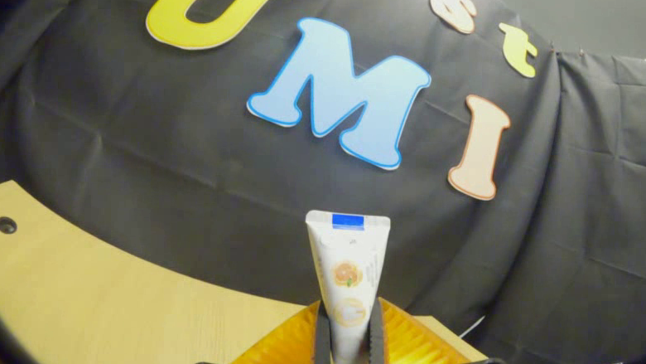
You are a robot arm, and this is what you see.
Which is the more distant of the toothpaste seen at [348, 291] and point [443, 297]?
Farther: point [443, 297]
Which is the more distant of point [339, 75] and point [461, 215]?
Farther: point [461, 215]
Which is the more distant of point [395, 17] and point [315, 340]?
Farther: point [395, 17]
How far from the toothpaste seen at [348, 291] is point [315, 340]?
The distance is about 29 millimetres.
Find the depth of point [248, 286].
633 millimetres, roughly.
